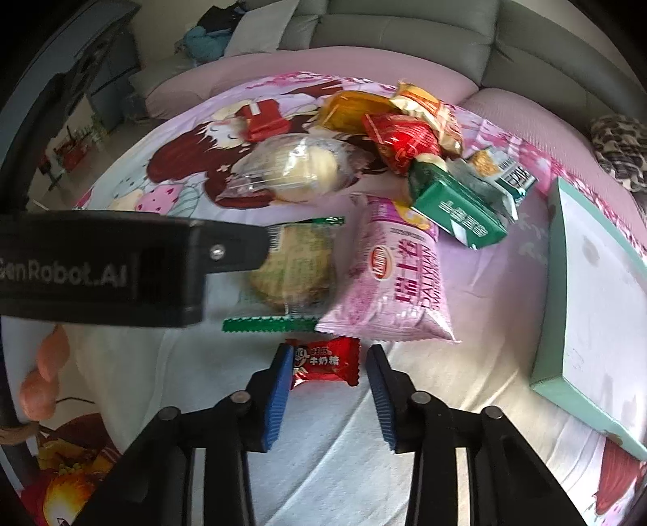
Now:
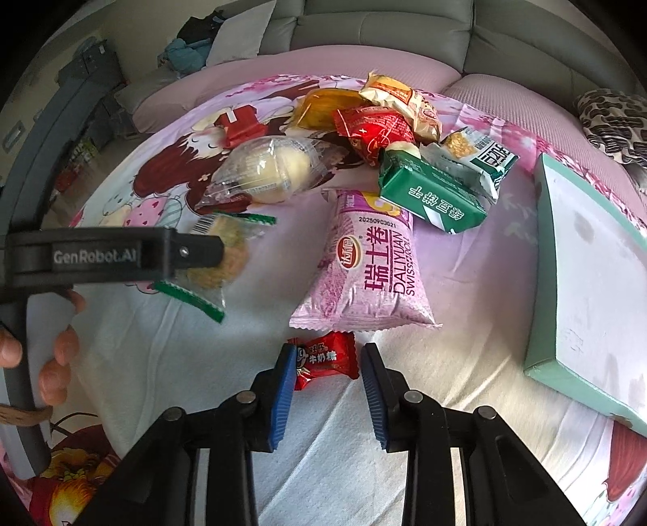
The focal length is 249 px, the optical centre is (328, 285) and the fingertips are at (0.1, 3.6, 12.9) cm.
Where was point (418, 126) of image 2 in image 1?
[443, 138]
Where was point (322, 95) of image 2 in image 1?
[350, 97]
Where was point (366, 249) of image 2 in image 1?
[398, 261]
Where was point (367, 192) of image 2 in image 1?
[397, 202]
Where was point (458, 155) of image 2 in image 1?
[483, 173]
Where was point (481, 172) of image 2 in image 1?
[504, 192]
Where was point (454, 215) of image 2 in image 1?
[478, 232]
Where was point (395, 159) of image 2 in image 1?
[428, 172]
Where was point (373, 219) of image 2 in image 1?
[404, 231]
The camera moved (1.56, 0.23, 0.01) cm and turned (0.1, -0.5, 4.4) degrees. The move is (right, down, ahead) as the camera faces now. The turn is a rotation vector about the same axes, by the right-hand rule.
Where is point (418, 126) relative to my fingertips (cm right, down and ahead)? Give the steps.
Same point in image 1: (443, 138)
Lens distortion: too large to triangulate
Estimated depth ≈ 19.0 cm
Right of the camera ≈ 8.6 cm
Down from the camera ≈ -15.2 cm
From the fingertips = (right, down, depth) − fingertips = (8.6, -15.2, 19.0) − (0.1, 3.6, 12.9) = (8.5, -18.8, 6.1) cm
Between the fingers? no
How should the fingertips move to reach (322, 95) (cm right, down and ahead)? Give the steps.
Same point in image 1: (350, 97)
Lens distortion: too large to triangulate
Estimated depth ≈ 20.3 cm
Right of the camera ≈ -0.6 cm
Down from the camera ≈ -19.7 cm
From the fingertips = (right, down, depth) − fingertips = (-0.6, -19.7, 20.3) − (0.1, 3.6, 12.9) = (-0.7, -23.3, 7.4) cm
Between the fingers? no
